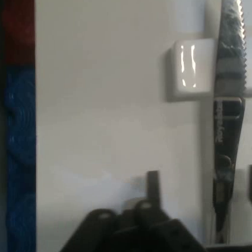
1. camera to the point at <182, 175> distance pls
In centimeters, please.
21.3 centimeters or so.
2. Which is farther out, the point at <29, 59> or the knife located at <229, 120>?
The point at <29, 59> is the more distant one.
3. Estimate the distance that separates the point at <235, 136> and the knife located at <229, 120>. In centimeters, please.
Roughly 1.0 centimeters.
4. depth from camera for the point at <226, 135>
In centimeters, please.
It's about 19.9 centimeters away.
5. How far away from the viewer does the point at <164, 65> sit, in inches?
The depth is 8.6 inches.
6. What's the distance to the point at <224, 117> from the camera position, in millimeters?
It's roughly 198 millimeters from the lens.
